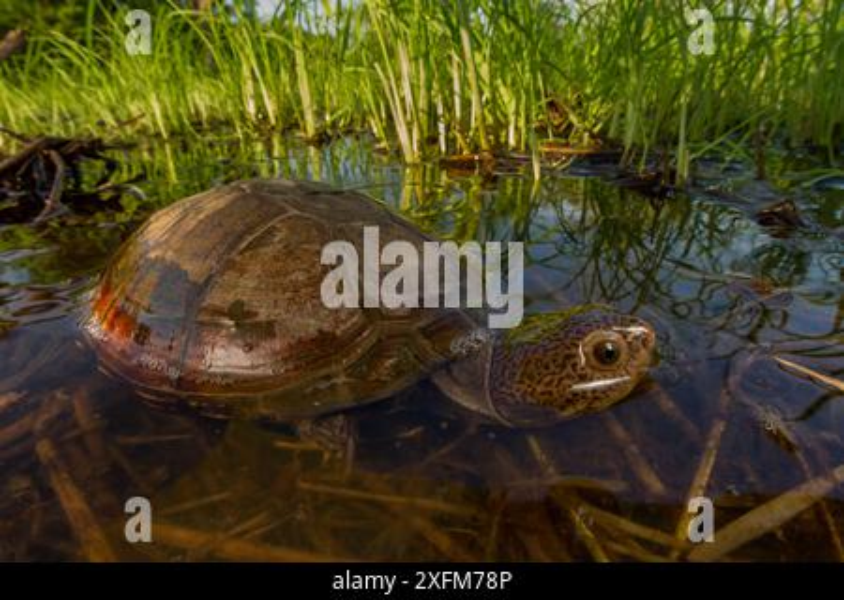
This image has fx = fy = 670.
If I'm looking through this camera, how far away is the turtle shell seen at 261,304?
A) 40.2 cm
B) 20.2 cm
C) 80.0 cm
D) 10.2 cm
B
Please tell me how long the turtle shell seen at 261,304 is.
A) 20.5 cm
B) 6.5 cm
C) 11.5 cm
C
